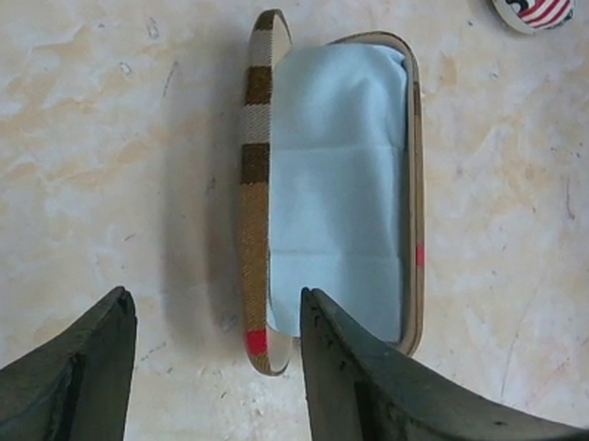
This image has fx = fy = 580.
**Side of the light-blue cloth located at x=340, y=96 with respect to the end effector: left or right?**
right

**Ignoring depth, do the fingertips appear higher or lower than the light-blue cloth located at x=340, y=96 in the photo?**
lower

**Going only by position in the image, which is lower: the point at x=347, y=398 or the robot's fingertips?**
the point at x=347, y=398

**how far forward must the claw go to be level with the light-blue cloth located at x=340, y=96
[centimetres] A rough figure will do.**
14

